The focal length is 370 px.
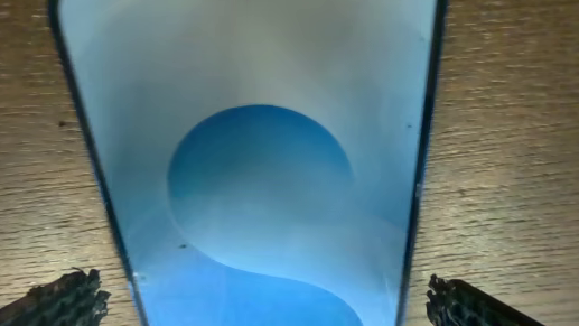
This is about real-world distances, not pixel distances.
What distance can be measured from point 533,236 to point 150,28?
0.381ft

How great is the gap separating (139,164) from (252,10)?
4.5 cm

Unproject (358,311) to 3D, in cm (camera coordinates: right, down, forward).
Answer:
(2.1, 4.5, 11.0)

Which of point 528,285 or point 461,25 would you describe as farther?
point 528,285

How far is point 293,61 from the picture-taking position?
0.270ft

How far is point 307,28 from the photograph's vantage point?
0.262ft

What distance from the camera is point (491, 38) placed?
8.3 cm

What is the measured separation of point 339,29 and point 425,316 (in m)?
0.09

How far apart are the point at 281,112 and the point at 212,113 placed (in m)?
0.02

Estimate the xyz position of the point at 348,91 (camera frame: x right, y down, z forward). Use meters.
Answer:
(0.014, -0.017, 0.085)

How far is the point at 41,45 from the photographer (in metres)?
0.08

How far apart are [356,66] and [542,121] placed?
0.05 metres

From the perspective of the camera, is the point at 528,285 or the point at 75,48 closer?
the point at 75,48

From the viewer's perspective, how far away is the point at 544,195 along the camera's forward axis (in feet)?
0.33

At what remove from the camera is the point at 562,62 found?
86 mm

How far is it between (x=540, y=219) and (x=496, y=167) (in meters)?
0.02

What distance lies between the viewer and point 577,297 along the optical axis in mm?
118

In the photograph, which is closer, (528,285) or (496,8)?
(496,8)

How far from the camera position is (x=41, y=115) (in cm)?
8.5

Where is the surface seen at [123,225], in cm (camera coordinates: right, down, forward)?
(-4.5, 1.7, 9.5)

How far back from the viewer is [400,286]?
4.30 inches
